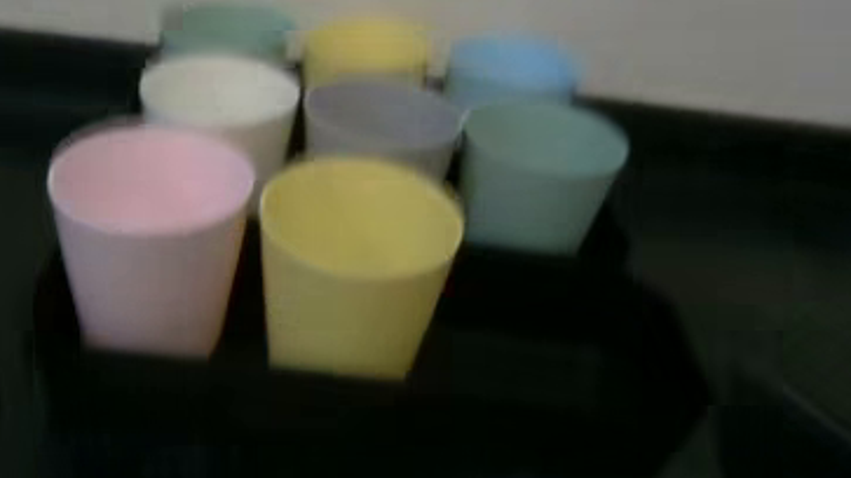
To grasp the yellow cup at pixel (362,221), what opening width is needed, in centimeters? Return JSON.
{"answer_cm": 6.7}
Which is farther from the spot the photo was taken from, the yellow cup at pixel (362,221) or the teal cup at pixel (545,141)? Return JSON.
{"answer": "teal cup"}
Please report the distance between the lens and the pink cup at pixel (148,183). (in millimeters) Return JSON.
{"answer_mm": 328}
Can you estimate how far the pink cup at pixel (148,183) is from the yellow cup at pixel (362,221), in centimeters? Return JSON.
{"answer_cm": 9.4}
